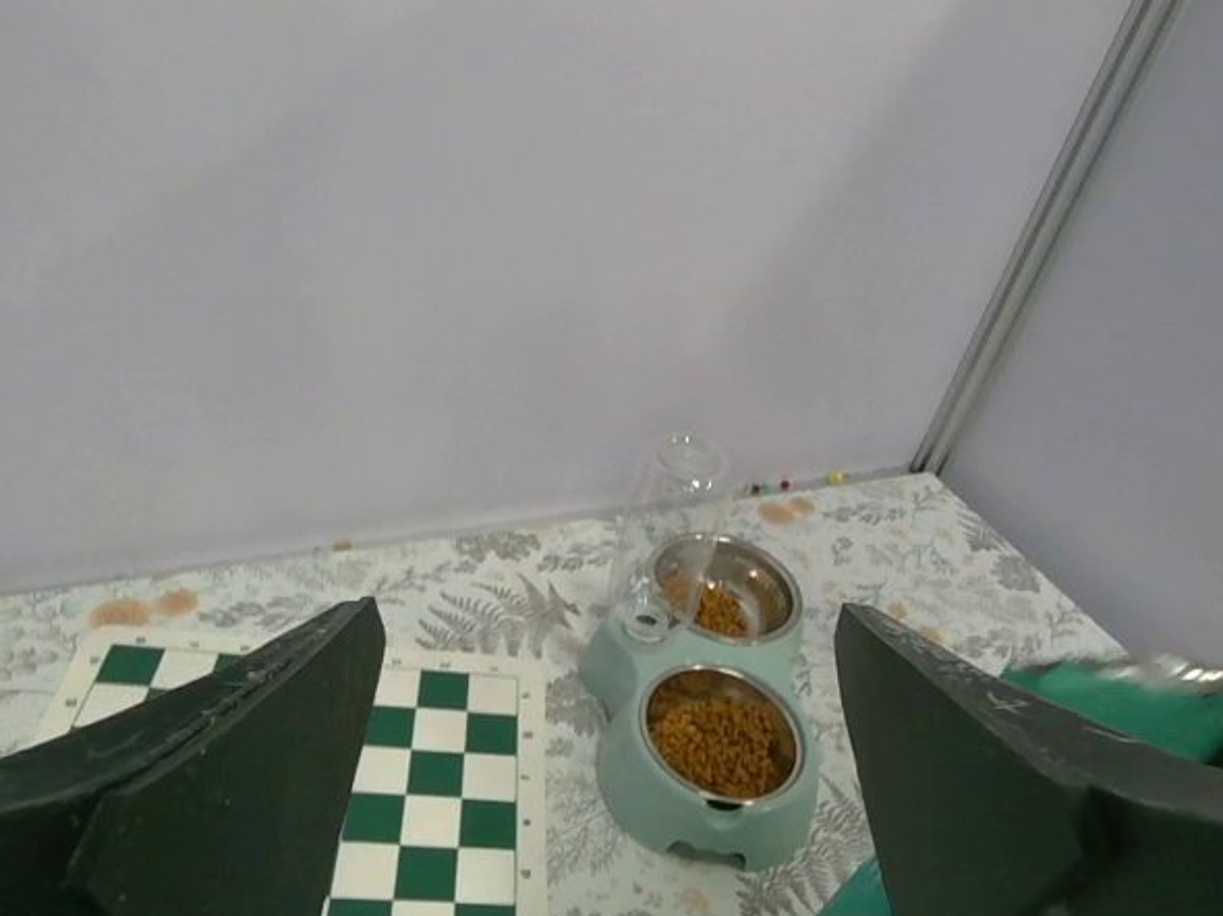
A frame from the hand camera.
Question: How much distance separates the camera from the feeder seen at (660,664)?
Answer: 26.2 inches.

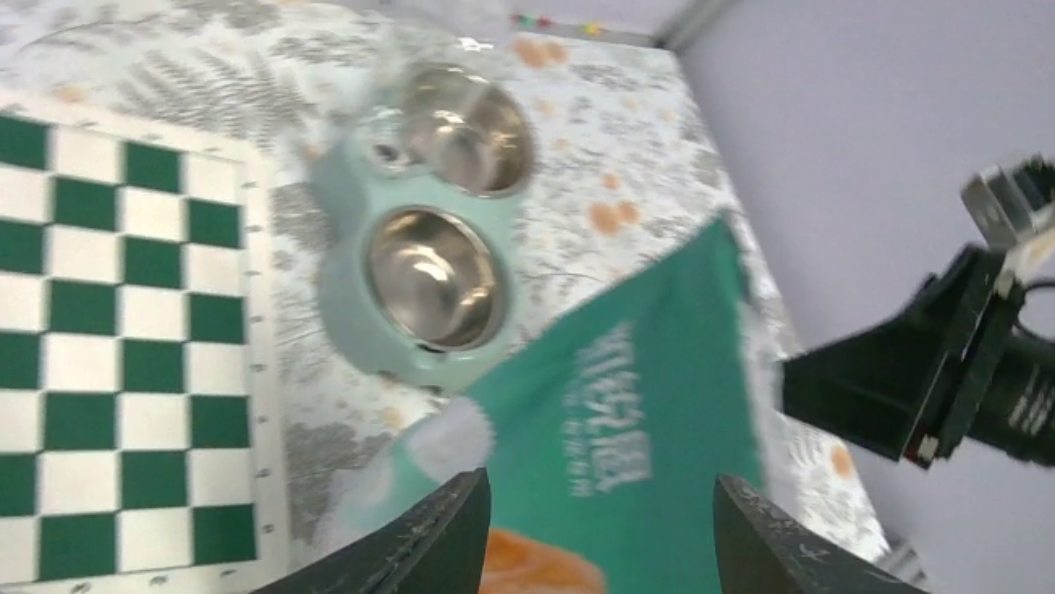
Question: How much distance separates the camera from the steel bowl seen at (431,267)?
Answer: 22.2 inches.

